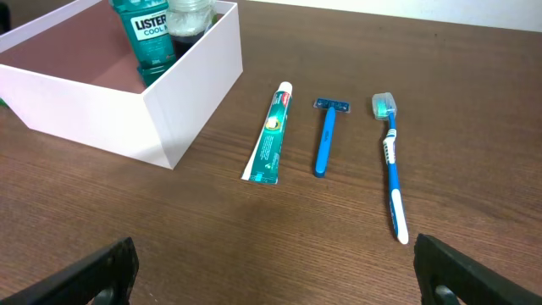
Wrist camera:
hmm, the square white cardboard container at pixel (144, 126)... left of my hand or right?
left
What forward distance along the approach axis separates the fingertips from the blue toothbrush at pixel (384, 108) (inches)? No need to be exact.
10
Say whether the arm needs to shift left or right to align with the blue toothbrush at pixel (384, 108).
right
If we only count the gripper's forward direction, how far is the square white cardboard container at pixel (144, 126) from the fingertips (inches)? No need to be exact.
6
